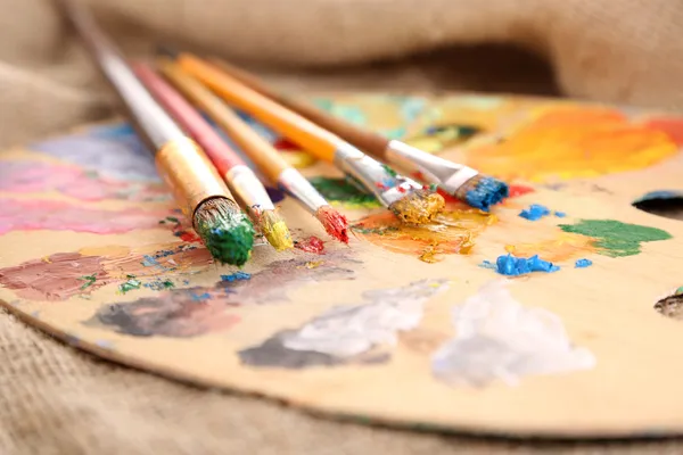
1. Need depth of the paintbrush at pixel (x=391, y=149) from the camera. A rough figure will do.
~0.42 m
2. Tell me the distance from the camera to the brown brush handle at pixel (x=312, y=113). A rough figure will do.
~0.47 m
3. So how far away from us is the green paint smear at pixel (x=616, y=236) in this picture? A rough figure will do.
~0.37 m
